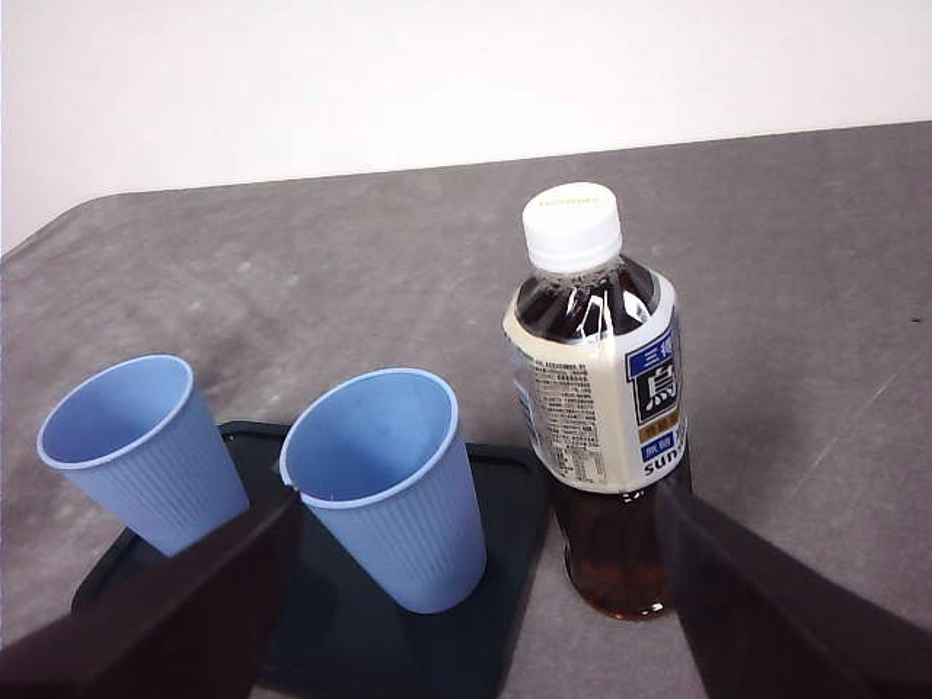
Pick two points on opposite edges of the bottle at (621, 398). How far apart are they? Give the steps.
Physical size: about 5.6 cm
Edges: (524, 408), (680, 393)
Apparent size = sqrt((680 - 524)^2 + (408 - 393)^2) = 157 px
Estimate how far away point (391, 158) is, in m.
0.76
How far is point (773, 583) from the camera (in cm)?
8.4
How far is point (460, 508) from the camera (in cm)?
29.9
